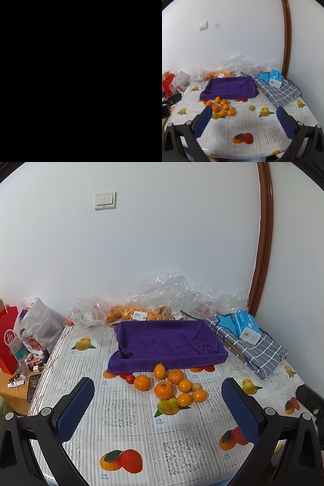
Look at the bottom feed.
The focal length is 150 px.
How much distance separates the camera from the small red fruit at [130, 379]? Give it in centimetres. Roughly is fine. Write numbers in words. Thirty-six centimetres.
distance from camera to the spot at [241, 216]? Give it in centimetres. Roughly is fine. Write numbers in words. Fifty-six centimetres.
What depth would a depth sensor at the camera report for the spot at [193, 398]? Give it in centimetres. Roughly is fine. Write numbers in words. Thirty-three centimetres.
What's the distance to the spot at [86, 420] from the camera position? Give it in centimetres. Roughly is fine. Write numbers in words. Twenty-six centimetres.
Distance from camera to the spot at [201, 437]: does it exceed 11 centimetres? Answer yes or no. Yes.
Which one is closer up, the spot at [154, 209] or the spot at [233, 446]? The spot at [233, 446].
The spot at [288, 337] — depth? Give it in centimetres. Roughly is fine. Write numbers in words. Fifty-seven centimetres.
